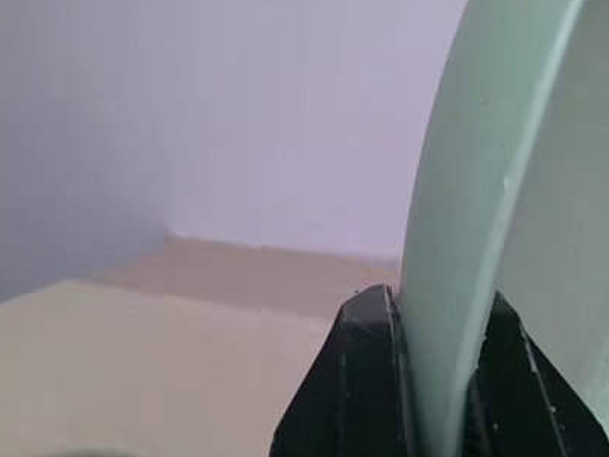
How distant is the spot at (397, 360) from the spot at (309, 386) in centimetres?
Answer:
1.0
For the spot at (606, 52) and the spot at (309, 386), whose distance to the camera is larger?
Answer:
spot at (606, 52)
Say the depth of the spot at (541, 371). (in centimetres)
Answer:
6.4
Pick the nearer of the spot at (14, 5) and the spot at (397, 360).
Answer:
spot at (397, 360)
